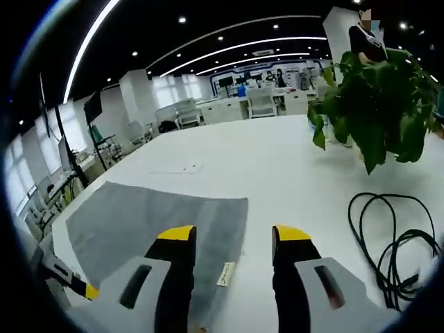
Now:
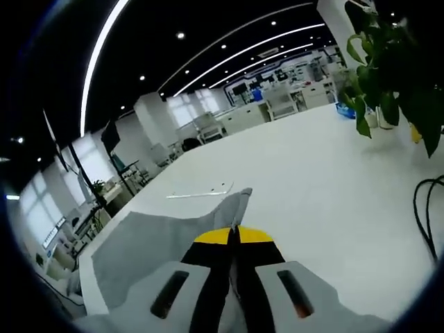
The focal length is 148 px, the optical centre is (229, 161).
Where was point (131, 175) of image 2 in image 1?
[106, 148]
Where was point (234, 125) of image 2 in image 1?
[212, 116]
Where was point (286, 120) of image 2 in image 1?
[261, 121]
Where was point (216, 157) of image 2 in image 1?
[191, 143]
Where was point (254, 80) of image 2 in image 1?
[242, 75]
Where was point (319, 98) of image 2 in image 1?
[299, 106]
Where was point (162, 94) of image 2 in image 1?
[149, 72]
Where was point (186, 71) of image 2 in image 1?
[178, 55]
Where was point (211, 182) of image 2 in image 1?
[183, 162]
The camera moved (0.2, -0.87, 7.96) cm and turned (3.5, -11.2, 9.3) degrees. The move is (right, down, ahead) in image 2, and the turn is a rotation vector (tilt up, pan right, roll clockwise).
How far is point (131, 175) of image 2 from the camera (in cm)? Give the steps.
In image 1: (106, 148)
Lens distortion: too large to triangulate
Estimated depth ≈ 202.5 cm
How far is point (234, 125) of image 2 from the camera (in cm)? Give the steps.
In image 1: (212, 116)
Lens distortion: small
Without the rotation = (212, 116) rotated by (-3.5, 11.2, -9.3) degrees = (235, 127)
Parallax in y = 127 - 125 = 2 px, too small to triangulate
Estimated depth ≈ 274.7 cm
